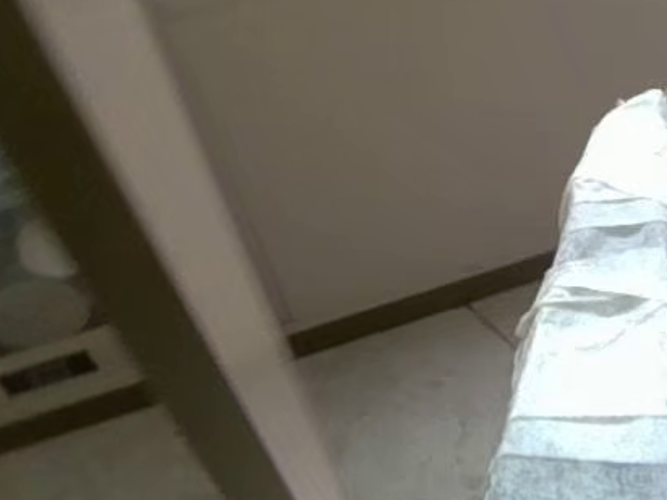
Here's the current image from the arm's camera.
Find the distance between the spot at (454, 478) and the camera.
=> 35.1 inches
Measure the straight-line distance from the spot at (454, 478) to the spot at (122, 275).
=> 28.2 inches
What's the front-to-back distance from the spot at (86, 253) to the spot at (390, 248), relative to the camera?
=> 27.1 inches
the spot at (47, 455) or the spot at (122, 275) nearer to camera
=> The spot at (122, 275)
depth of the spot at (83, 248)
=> 8.3 inches
